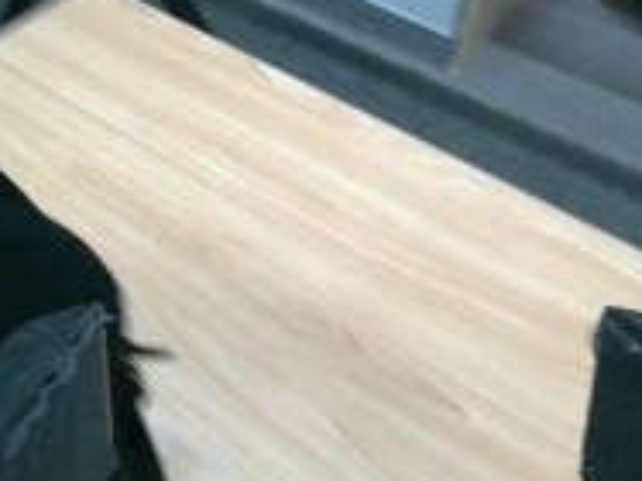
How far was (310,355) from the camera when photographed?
1.460ft

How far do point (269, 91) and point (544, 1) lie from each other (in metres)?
1.483

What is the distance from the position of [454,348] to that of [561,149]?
119.3cm

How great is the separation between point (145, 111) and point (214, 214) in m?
0.126

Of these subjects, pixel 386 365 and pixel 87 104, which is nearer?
pixel 386 365

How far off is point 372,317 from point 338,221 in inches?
3.32

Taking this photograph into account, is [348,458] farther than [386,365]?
No

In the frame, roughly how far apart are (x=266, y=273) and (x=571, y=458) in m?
0.215

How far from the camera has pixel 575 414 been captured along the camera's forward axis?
0.435 m

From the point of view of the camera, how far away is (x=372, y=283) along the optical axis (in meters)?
0.488

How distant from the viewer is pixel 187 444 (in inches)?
15.72

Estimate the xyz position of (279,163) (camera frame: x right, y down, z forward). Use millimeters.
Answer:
(-31, -56, 560)

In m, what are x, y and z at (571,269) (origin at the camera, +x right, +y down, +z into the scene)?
(0.168, 0.021, 0.511)

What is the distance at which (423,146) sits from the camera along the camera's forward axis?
58.4 centimetres

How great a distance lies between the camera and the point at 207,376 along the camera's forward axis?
42.9cm

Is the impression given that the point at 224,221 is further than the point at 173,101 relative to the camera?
No

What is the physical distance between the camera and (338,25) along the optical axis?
5.684 feet

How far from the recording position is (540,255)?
0.517 meters

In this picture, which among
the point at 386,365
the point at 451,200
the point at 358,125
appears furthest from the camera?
the point at 358,125

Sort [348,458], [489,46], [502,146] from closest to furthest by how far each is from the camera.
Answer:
1. [348,458]
2. [502,146]
3. [489,46]

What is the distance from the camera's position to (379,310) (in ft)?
1.550

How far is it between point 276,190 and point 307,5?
132.2cm

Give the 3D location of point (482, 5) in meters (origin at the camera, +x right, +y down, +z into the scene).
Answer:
(0.332, -0.485, 1.615)
